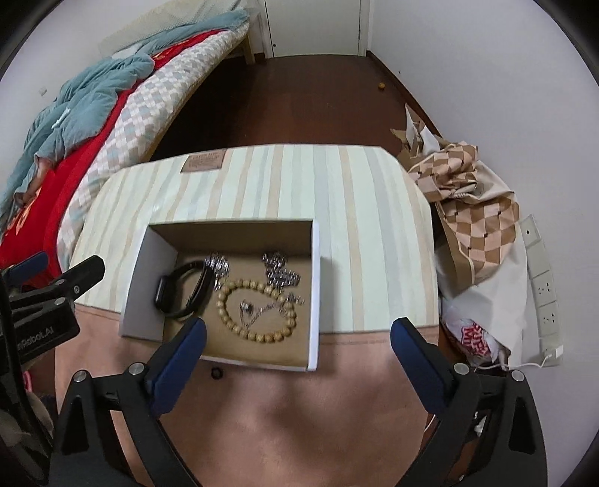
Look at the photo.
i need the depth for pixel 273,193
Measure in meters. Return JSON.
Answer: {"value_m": 0.291}
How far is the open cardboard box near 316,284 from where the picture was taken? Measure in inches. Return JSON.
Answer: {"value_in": 6.6}
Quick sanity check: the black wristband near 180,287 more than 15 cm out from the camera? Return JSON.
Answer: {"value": true}
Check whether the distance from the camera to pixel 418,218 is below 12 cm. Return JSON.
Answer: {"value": false}
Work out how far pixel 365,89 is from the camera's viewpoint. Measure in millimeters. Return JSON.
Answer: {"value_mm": 1178}
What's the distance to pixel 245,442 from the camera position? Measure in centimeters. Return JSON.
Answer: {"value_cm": 17.4}
